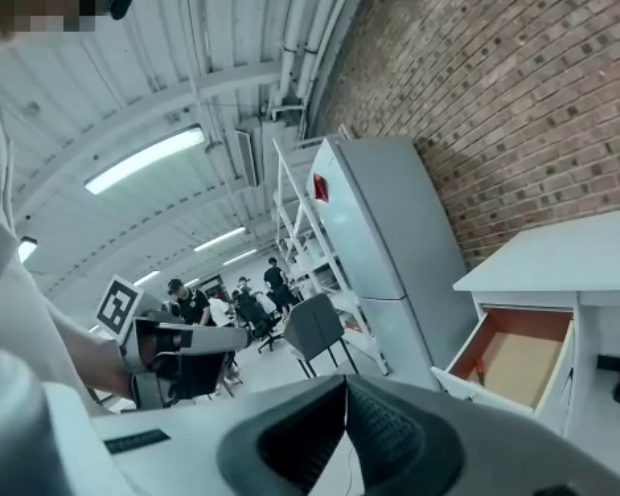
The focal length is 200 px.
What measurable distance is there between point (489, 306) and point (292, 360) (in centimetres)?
253.8

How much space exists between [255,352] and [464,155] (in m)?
4.048

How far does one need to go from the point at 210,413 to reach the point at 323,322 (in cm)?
141.1

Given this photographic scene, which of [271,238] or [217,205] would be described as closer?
[217,205]

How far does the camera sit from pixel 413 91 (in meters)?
0.954

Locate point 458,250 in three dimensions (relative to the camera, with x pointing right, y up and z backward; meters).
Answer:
(0.861, 0.005, -0.977)

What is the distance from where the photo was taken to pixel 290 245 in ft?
9.938

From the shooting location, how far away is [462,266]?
3.157 feet

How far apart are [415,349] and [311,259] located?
1533 millimetres

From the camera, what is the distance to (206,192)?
3.222 m

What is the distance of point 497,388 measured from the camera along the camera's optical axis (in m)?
0.318

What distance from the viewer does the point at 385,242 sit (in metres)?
0.885

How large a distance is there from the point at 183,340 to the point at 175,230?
446.1 centimetres

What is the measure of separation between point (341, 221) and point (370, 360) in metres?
1.318

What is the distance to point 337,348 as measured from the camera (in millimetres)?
2104

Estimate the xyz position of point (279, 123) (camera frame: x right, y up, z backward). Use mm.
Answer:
(-371, 1388, -2119)

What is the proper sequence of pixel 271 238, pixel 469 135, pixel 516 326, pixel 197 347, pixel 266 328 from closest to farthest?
pixel 197 347
pixel 516 326
pixel 469 135
pixel 266 328
pixel 271 238

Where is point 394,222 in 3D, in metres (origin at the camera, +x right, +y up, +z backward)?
(0.406, 0.130, -0.913)

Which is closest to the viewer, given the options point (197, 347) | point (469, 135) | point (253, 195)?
point (197, 347)

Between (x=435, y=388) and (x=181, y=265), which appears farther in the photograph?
(x=181, y=265)

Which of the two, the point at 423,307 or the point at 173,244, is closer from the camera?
the point at 423,307

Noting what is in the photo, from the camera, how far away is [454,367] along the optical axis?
16.89 inches

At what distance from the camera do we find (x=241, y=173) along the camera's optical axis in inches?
129.86
